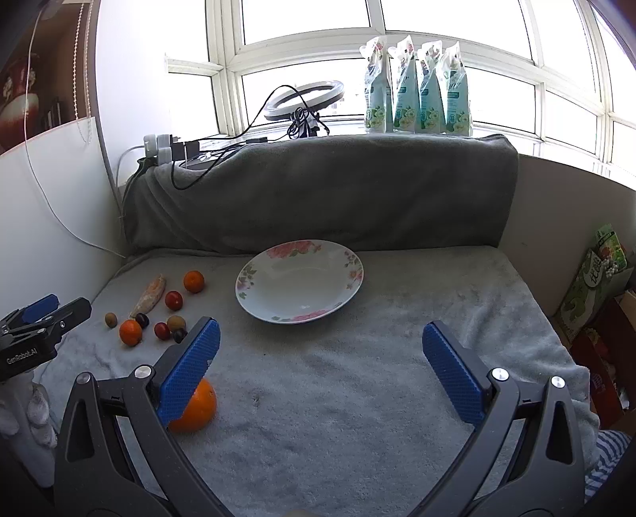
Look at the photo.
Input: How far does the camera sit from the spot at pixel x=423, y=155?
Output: 12.6 in
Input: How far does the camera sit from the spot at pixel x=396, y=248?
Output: 16.3 in
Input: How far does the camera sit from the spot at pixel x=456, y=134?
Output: 17.3 in
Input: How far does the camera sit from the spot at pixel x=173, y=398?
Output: 2.4 in
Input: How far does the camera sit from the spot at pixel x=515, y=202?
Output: 12.9 in
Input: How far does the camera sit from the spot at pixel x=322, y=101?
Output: 20.8 in
